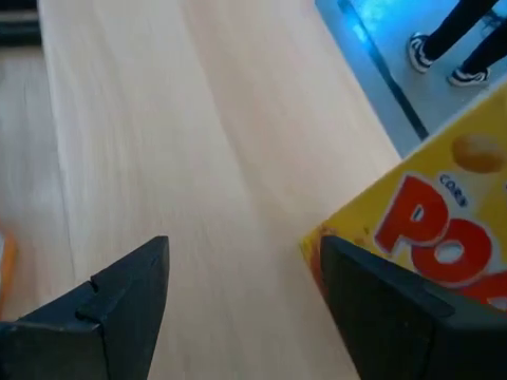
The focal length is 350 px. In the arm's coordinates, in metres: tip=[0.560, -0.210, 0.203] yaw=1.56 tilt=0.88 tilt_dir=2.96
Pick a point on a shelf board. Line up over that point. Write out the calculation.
Shelf board: at (221, 126)
Where the gripper would land: (217, 288)
Error right in the picture ≈ 0.000 m
Error up in the picture ≈ 0.090 m
Picture right, in the arm's axes = (cos(yaw), sin(yaw)) = (cos(1.56), sin(1.56)) = (0.011, 1.000)
Picture up, in the arm's axes = (-sin(yaw), cos(yaw)) = (-1.000, 0.011)
Move = error right · picture right + error up · picture up = 0.000 · (0.011, 1.000) + 0.090 · (-1.000, 0.011) = (-0.090, 0.001) m
New position = tip + move = (0.560, -0.210) + (-0.090, 0.001) = (0.470, -0.209) m
Length of the move = √((-0.090)² + 0.001²) = 0.090 m
Lined up to begin with (within 0.02 m)? 0.090 ≥ 0.02, so no
